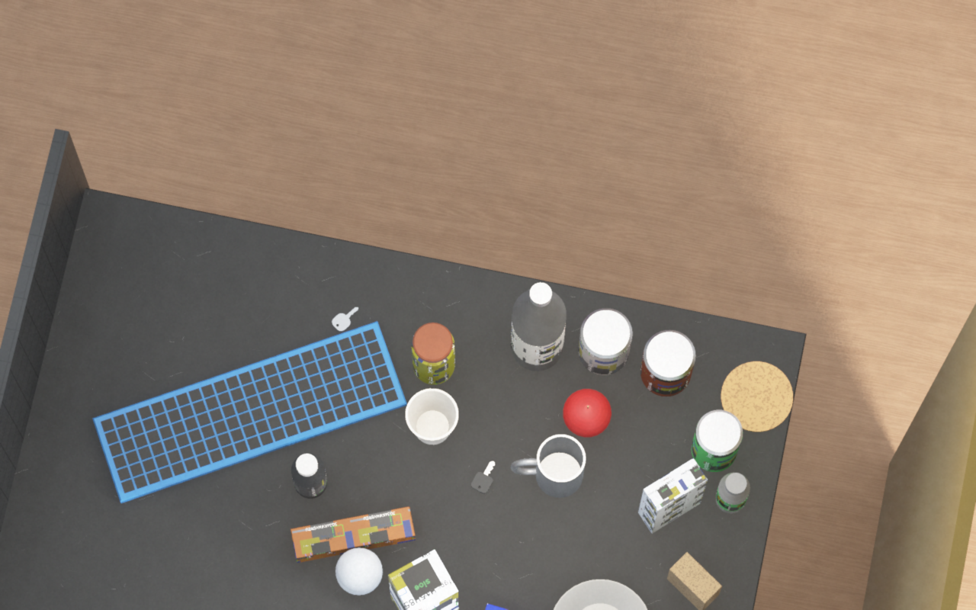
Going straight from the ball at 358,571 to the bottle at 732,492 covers 54 cm.
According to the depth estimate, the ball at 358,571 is 508 cm from the camera.
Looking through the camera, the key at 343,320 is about 524 cm away.
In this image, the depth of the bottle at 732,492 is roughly 507 cm.
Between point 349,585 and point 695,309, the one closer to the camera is point 349,585.
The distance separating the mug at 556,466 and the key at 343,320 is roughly 38 cm.
